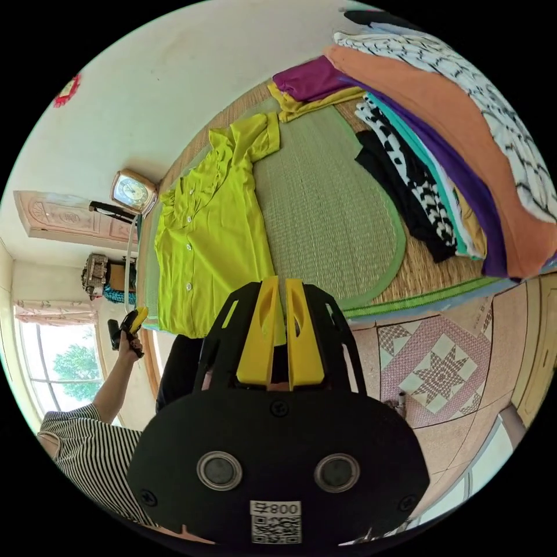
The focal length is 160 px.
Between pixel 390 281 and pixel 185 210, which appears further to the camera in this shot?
pixel 185 210

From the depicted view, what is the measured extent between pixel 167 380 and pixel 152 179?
4.164 ft

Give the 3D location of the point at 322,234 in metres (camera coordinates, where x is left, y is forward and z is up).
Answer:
(-0.071, 0.258, 0.083)

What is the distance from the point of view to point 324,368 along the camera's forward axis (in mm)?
62

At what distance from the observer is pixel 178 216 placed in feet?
1.874

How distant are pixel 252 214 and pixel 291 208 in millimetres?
85

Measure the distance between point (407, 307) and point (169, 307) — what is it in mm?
715

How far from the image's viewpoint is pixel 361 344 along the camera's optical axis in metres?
0.737

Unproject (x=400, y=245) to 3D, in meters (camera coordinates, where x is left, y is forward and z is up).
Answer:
(-0.172, 0.190, 0.055)

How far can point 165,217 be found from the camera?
60.5 cm

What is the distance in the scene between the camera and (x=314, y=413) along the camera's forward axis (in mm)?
43

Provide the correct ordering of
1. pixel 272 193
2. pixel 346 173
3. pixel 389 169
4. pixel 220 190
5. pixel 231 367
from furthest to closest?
1. pixel 220 190
2. pixel 272 193
3. pixel 346 173
4. pixel 389 169
5. pixel 231 367

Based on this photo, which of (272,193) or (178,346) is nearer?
(272,193)

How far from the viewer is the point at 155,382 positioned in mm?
2428

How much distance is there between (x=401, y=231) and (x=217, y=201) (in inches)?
18.00

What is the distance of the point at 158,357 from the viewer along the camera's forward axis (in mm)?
2251

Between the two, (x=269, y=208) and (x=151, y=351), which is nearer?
(x=269, y=208)

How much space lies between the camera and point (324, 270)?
0.253m

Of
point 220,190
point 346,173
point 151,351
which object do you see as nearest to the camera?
point 346,173

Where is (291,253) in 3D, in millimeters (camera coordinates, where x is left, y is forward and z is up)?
(-21, 288, 55)

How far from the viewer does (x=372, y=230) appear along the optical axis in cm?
21.3

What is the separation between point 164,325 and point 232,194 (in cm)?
58.5

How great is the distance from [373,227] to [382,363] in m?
0.763
